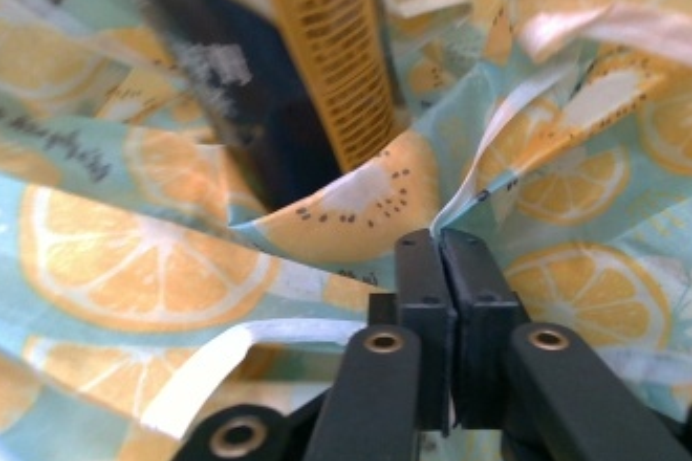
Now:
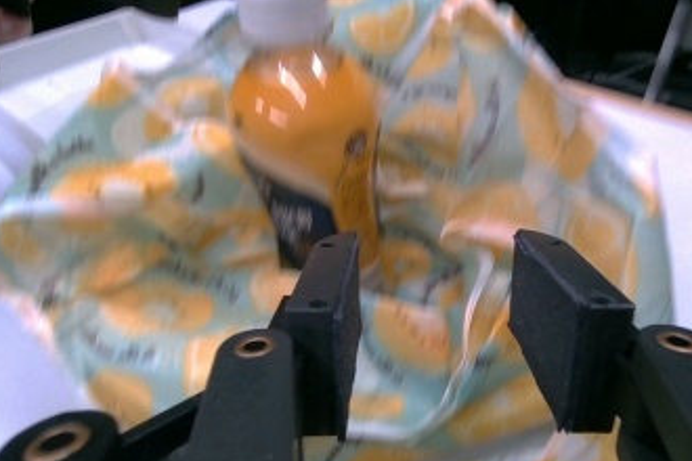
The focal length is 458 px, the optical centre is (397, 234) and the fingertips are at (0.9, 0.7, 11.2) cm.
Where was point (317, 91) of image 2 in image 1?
out of view
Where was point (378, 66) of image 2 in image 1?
out of view
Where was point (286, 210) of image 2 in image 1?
[200, 54]
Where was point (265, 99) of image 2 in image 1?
out of view
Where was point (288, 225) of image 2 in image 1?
[205, 78]
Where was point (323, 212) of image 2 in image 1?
[265, 34]
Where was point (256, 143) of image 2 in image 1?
out of view
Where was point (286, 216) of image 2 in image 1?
[201, 65]
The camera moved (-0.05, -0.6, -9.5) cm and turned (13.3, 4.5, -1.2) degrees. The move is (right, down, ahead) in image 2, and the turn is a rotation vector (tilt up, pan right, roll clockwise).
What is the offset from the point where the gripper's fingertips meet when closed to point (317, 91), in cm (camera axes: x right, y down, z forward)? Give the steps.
Match in image 1: out of view, so can't triangulate
Depth ≈ 15.7 cm
Right of the camera = (x − centre x) × depth ÷ focal length = (317 − 397) × 15.7 ÷ 458 = -2.7 cm
Down from the camera = (y − centre y) × depth ÷ focal length = (91 − 234) × 15.7 ÷ 458 = -4.9 cm
From the fingertips = (right, down, depth) − fingertips = (-2.7, -4.9, 15.7) − (0.9, 0.7, 11.2) = (-3.6, -5.6, 4.5) cm
Is that point where the fingertips would close? no
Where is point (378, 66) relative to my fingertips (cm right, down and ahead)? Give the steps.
Match in image 1: out of view, so can't triangulate
Depth ≈ 24.1 cm
Right of the camera = (x − centre x) × depth ÷ focal length = (378 − 397) × 24.1 ÷ 458 = -1.0 cm
Down from the camera = (y − centre y) × depth ÷ focal length = (66 − 234) × 24.1 ÷ 458 = -8.8 cm
From the fingertips = (right, down, depth) − fingertips = (-1.0, -8.8, 24.1) − (0.9, 0.7, 11.2) = (-1.9, -9.5, 12.9) cm
Is that point where the fingertips would close? no
